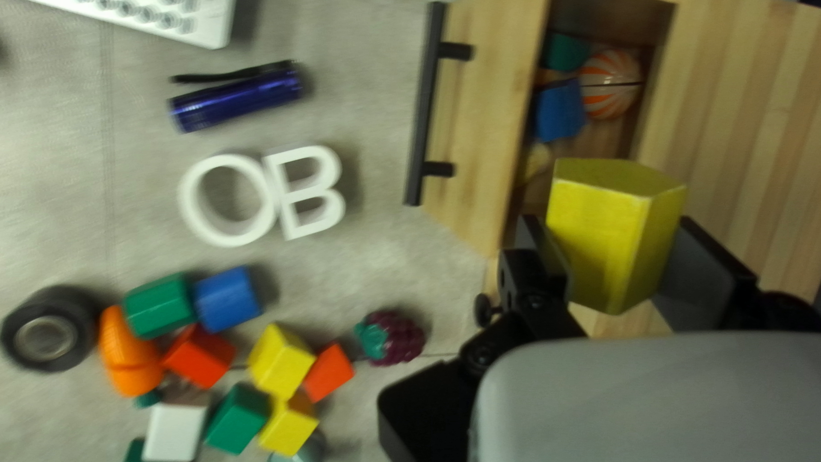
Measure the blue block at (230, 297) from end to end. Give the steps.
Physical span ≈ 4.3 cm
Opposite edges: (196, 310), (253, 290)
Span in the image = √((253 - 196)² + (310 - 290)²) = 60 px
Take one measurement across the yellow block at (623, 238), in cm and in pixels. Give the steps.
Physical span ≈ 3.8 cm
Opposite edges: (547, 215), (669, 252)
Span in the image = √((669 - 547)² + (252 - 215)²) = 127 px
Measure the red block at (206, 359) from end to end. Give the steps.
Physical span ≈ 4.5 cm
Opposite edges: (174, 341), (227, 371)
Span in the image = √((227 - 174)² + (371 - 341)²) = 61 px
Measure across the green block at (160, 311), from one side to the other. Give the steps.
Physical span ≈ 3.9 cm
Opposite edges: (149, 282), (168, 332)
Span in the image = √((168 - 149)² + (332 - 282)²) = 53 px
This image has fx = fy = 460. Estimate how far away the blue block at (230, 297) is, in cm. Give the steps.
Distance = focal length · physical span / span in the image = 460 · 4.3 / 60 = 33.0 cm
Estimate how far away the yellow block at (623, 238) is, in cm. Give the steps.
Distance = focal length · physical span / span in the image = 460 · 3.8 / 127 = 13.8 cm
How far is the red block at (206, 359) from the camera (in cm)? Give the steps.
Distance = focal length · physical span / span in the image = 460 · 4.5 / 61 = 33.9 cm
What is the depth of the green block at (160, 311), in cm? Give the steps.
Distance = focal length · physical span / span in the image = 460 · 3.9 / 53 = 33.8 cm
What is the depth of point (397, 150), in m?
0.386
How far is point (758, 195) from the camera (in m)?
0.295
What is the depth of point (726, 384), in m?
0.072
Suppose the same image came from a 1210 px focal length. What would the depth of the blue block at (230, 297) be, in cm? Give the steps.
Distance = focal length · physical span / span in the image = 1210 · 4.3 / 60 = 86.7 cm
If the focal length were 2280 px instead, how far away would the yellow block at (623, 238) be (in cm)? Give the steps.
Distance = focal length · physical span / span in the image = 2280 · 3.8 / 127 = 68.2 cm
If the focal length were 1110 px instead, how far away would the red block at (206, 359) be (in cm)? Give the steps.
Distance = focal length · physical span / span in the image = 1110 · 4.5 / 61 = 81.9 cm
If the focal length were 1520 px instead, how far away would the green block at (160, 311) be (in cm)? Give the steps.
Distance = focal length · physical span / span in the image = 1520 · 3.9 / 53 = 111.8 cm
